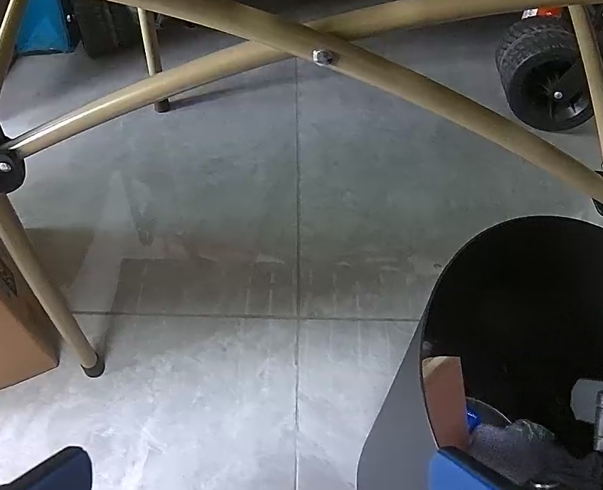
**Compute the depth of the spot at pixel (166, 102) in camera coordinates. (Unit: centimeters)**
About 76.8 cm.

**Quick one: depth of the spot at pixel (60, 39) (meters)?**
About 0.856 m.

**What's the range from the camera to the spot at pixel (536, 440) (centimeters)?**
About 41.5 cm.

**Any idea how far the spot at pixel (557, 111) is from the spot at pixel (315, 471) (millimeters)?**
About 658 mm.

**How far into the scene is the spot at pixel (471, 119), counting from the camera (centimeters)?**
About 24.3 cm.

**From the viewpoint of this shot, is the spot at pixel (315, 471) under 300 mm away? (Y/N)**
N.

